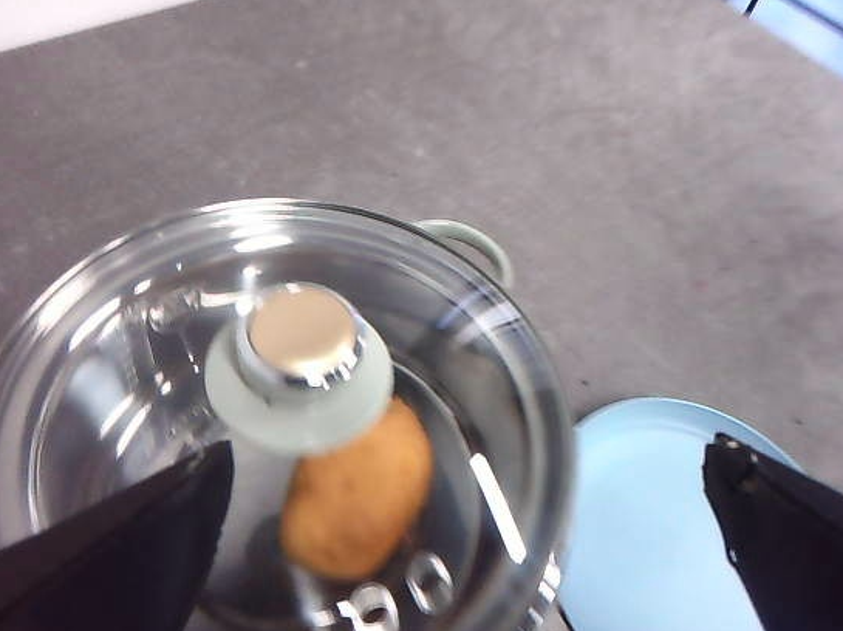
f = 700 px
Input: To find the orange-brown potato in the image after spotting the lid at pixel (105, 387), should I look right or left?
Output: Right
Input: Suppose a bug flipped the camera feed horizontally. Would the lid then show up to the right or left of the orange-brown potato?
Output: Right
